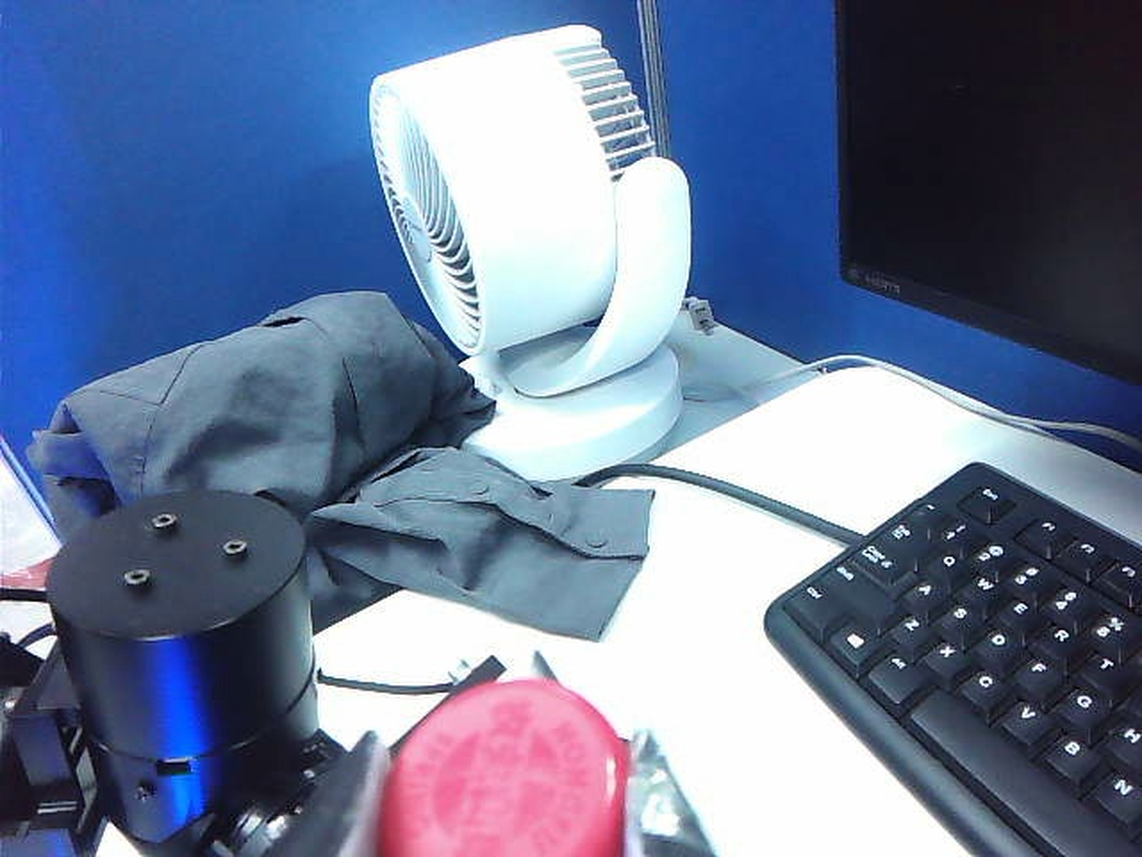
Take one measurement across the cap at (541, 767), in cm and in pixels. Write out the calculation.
Real span ≈ 2.7 cm
Edge pixels: (391, 767), (630, 767)
Span in pixels = 630 - 391 = 239 px
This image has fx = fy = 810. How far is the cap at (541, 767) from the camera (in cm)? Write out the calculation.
Depth = focal length * real span / span in pixels = 810 * 2.7 / 239 = 9.2 cm
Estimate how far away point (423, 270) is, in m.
0.61
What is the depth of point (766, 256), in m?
0.69
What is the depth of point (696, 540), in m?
0.46
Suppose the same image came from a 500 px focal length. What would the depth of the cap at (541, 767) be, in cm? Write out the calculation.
Depth = focal length * real span / span in pixels = 500 * 2.7 / 239 = 5.6 cm
